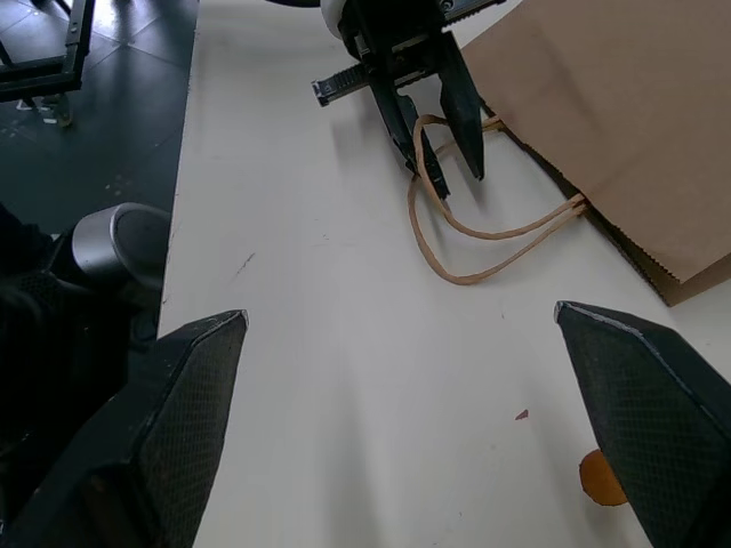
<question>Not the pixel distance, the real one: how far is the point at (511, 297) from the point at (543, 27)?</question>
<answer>Approximately 177 mm.</answer>
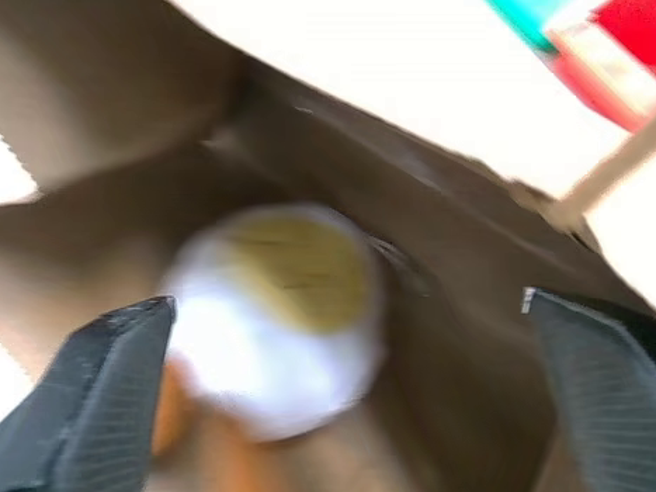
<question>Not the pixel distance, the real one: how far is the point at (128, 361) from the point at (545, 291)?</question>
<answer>Approximately 67 mm.</answer>
